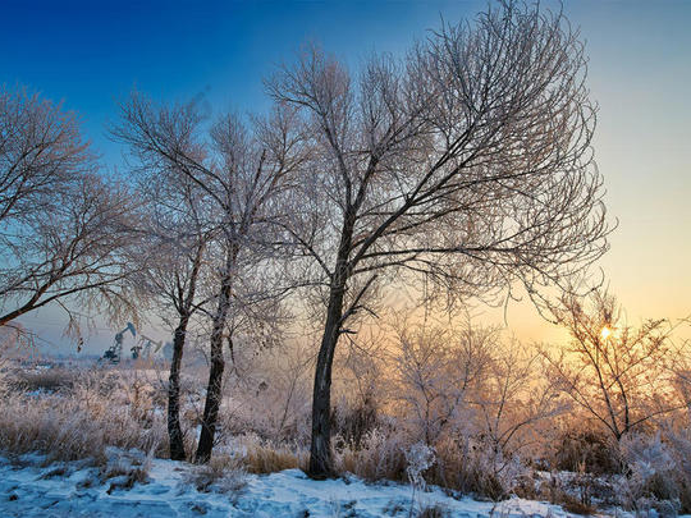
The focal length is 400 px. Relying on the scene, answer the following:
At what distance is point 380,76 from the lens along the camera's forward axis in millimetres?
6695

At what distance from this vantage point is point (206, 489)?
508 cm

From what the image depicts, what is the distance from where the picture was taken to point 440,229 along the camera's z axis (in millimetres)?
7217

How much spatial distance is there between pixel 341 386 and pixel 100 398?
23.8 feet

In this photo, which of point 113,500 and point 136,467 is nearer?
point 113,500

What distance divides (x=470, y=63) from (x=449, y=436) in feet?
20.2

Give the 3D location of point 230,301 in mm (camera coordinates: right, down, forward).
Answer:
(-1977, 728, 6925)

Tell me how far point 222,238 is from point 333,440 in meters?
4.56

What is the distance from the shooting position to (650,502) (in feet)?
17.3

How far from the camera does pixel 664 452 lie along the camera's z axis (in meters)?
6.00

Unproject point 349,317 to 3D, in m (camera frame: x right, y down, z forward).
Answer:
(0.09, 1.11, 7.47)

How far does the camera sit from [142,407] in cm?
1141

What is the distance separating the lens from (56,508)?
4329mm

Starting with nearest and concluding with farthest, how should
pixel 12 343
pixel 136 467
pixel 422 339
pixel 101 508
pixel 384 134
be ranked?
pixel 101 508, pixel 136 467, pixel 384 134, pixel 422 339, pixel 12 343

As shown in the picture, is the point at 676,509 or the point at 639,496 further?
the point at 639,496

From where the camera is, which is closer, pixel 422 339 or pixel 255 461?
pixel 255 461

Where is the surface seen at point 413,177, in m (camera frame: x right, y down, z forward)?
(1.22, -1.45, 6.99)

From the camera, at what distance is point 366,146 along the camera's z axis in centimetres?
713

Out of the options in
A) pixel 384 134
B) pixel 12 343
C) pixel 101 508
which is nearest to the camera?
pixel 101 508

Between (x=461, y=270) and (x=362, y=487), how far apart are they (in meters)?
3.80

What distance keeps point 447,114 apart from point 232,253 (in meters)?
4.39

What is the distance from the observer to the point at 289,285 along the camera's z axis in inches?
276

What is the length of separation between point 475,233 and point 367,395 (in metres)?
7.99
